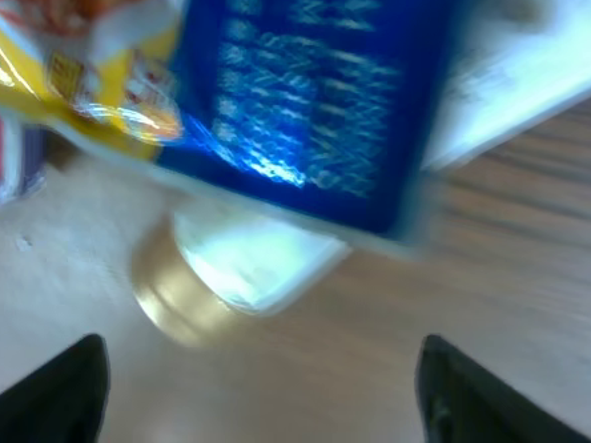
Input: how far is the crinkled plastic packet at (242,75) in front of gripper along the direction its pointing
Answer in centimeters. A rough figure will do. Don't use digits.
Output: four centimetres
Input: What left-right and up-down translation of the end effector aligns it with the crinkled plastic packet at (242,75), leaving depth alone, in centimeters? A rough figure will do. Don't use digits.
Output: zero centimetres to the left; six centimetres up
